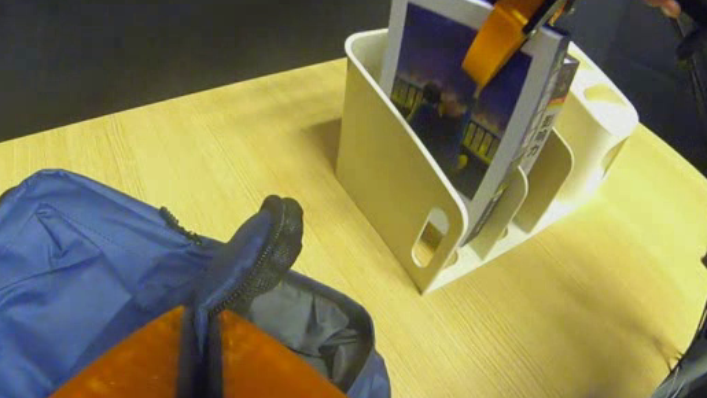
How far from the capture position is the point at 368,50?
453 mm

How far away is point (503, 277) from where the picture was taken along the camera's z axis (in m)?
0.467

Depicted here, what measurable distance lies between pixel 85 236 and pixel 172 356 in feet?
0.870

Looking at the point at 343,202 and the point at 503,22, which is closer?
the point at 503,22

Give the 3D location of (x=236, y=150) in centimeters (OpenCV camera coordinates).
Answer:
(-15.2, -7.2, 55.5)

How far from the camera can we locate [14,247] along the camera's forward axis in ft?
0.911

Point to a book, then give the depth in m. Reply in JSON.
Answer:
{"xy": [464, 104], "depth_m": 0.372}

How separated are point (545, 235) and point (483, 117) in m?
0.241

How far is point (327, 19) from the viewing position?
0.632 meters

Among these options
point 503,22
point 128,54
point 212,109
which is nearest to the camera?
point 503,22

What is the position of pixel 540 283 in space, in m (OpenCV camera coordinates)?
(0.223, 0.113, 0.470)

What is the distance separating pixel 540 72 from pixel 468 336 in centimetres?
27.5

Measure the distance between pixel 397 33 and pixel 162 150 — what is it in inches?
13.66

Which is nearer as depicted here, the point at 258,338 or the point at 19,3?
the point at 258,338

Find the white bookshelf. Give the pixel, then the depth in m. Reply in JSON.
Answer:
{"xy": [411, 194], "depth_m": 0.424}

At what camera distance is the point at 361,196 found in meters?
0.512

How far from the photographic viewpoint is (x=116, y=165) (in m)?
0.503

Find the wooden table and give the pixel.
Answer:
(548, 345)

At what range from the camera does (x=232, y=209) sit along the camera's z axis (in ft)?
1.606

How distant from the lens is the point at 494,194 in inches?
15.58
